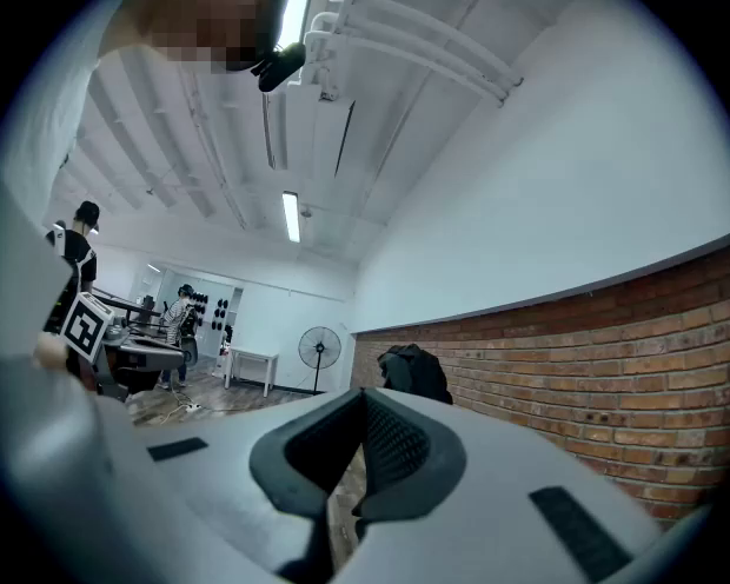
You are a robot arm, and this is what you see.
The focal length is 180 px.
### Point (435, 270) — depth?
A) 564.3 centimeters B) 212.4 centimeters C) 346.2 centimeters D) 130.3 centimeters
D

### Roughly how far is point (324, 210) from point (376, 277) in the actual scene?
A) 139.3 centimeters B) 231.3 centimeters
A

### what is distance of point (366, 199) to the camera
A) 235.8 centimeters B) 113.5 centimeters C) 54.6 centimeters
A

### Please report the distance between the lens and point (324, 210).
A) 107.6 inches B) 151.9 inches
A

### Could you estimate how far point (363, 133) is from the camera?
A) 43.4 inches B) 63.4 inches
B

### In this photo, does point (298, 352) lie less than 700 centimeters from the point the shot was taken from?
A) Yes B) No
A

